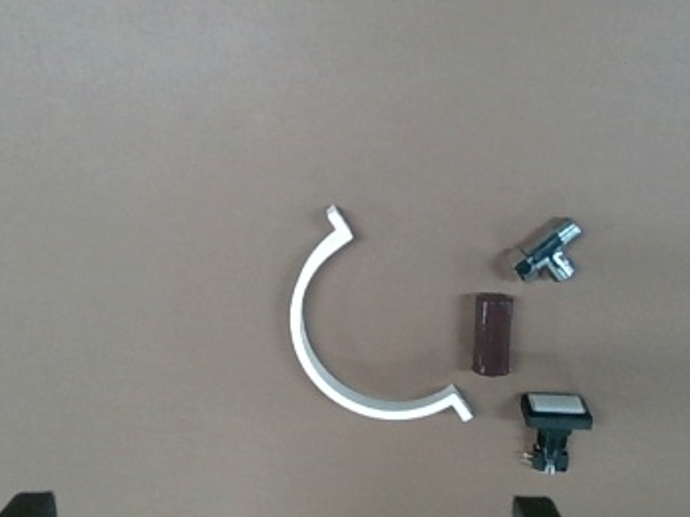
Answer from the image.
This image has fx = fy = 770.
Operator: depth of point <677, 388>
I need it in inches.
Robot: 24.7 in
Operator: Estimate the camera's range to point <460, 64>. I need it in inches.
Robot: 23.1 in
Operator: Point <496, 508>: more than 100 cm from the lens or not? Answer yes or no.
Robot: No
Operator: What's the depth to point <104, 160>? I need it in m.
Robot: 0.612 m
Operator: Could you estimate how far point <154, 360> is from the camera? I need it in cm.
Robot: 64.2 cm
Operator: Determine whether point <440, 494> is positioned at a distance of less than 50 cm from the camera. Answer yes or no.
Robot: No
